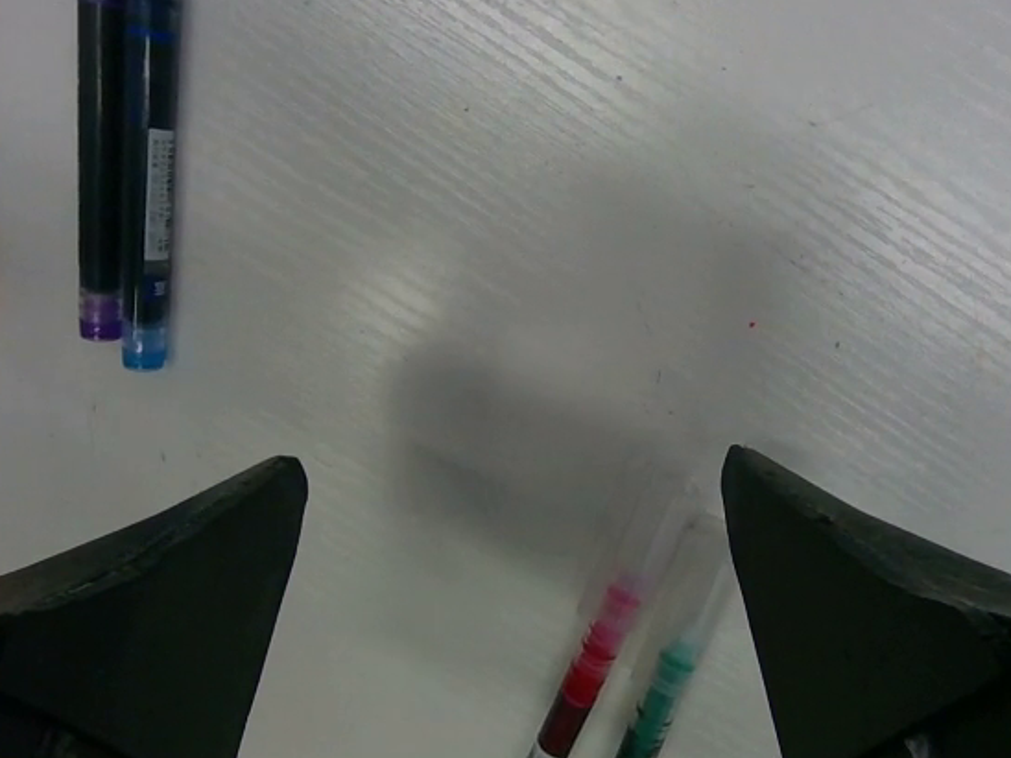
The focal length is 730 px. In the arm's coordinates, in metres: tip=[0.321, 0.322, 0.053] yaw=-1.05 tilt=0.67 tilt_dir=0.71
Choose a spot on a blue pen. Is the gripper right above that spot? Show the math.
Blue pen: at (141, 137)
Going straight down, the gripper lands at: (528, 435)
Gap right in the image ≈ -0.083 m
Gap up in the image ≈ 0.068 m
Image right, in the arm's axes = (cos(yaw), sin(yaw)) = (cos(-1.05), sin(-1.05)) = (0.498, -0.867)
Image up, in the arm's axes = (-sin(yaw), cos(yaw)) = (0.867, 0.498)
Move = gap right × image right + gap up × image up = -0.083 × (0.498, -0.867) + 0.068 × (0.867, 0.498) = (0.018, 0.106) m
New position = tip + move = (0.321, 0.322) + (0.018, 0.106) = (0.339, 0.428) m
Distance to move = √(0.018² + 0.106²) = 0.108 m
Lined up (within 0.02 m)? 0.108 ≥ 0.02, so no
